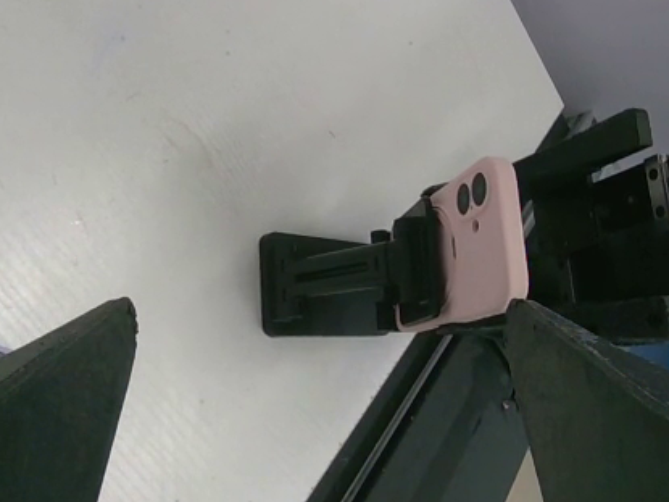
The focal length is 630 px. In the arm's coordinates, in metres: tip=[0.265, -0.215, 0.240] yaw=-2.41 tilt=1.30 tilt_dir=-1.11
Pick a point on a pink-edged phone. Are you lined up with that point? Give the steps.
Pink-edged phone: pixel (477, 205)
Where the gripper would land, going straight down: (10, 377)
Error right in the picture: about 0.155 m
Error up in the picture: about 0.081 m
Picture right, in the arm's axes = (cos(yaw), sin(yaw)) = (cos(-2.41), sin(-2.41)) = (-0.744, -0.668)
Picture up, in the arm's axes = (-sin(yaw), cos(yaw)) = (0.668, -0.744)
Move = error right * picture right + error up * picture up = 0.155 * (-0.744, -0.668) + 0.081 * (0.668, -0.744) = (-0.061, -0.164) m
New position = tip + move = (0.265, -0.215) + (-0.061, -0.164) = (0.204, -0.379) m
Distance to move = sqrt((-0.061)^2 + (-0.164)^2) = 0.175 m
Lined up (within 0.02 m)? 0.175 >= 0.02, so no
